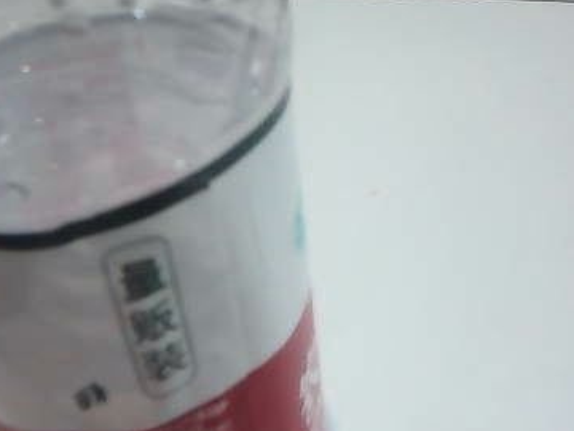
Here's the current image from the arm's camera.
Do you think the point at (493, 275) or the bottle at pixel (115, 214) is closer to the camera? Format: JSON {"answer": "bottle at pixel (115, 214)"}
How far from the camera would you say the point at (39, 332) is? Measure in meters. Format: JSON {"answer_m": 0.088}
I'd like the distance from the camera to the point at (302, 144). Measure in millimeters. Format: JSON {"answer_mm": 328}
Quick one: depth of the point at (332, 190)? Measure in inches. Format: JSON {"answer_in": 11.7}
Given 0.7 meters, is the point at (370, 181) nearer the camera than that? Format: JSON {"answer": true}
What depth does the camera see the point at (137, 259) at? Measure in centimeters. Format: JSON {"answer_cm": 8.5}
